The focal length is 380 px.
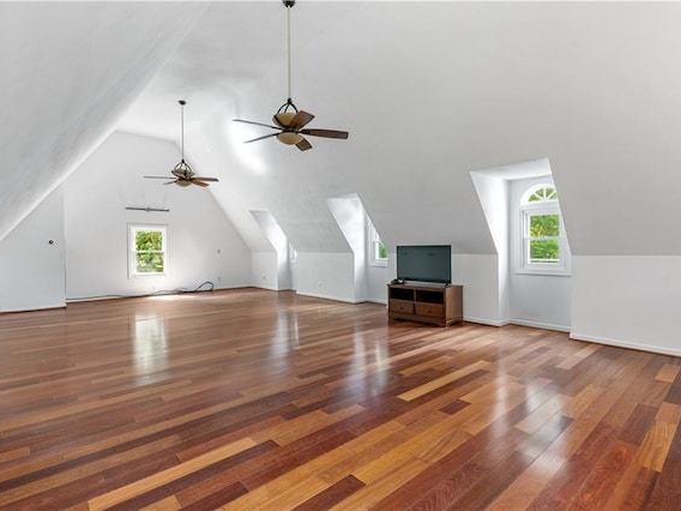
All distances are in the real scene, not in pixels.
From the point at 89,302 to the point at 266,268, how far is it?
452 cm

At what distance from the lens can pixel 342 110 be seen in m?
5.22

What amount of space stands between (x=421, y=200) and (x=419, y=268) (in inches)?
47.5

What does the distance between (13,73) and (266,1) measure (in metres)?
3.03

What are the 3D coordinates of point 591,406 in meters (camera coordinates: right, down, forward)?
(1.94, 1.16, 2.92)

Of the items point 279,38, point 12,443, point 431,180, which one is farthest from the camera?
point 431,180

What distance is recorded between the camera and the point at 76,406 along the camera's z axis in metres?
2.95

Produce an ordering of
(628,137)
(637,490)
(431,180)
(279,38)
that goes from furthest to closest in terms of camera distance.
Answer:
(431,180) → (279,38) → (628,137) → (637,490)

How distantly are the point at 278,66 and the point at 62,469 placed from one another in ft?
15.8

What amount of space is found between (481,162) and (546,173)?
3.75ft

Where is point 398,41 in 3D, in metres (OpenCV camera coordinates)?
(0.60, -2.22, 3.90)

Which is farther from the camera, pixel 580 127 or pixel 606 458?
pixel 580 127

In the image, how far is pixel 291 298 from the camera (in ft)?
30.2

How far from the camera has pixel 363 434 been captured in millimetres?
2494

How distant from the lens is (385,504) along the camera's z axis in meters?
1.83

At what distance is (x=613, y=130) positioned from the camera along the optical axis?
3.68 meters

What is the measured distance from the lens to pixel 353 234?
8.23m

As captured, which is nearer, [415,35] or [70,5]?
[70,5]

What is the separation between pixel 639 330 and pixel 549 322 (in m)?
1.18

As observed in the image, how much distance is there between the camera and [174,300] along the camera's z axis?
899 cm

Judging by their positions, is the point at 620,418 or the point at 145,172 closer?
the point at 620,418

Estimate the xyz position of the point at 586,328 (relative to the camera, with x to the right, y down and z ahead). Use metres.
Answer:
(3.17, 0.93, 4.86)

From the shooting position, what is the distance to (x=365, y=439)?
243 centimetres
